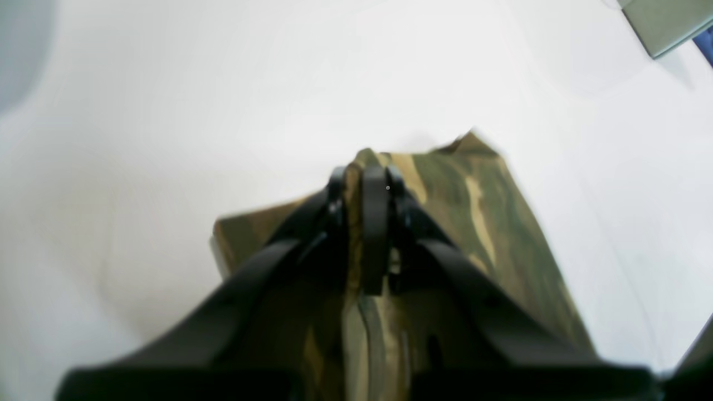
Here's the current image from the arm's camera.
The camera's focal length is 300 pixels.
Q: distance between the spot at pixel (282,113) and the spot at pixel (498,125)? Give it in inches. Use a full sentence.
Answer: The distance of the spot at pixel (282,113) from the spot at pixel (498,125) is about 8.6 in.
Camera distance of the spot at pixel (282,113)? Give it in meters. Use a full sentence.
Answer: From where the picture was taken, the spot at pixel (282,113) is about 0.240 m away.
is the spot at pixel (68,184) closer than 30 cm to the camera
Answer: yes
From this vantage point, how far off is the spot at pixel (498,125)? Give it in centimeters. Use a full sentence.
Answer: The spot at pixel (498,125) sits 31.6 cm from the camera.
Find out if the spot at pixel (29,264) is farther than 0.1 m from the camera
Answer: yes
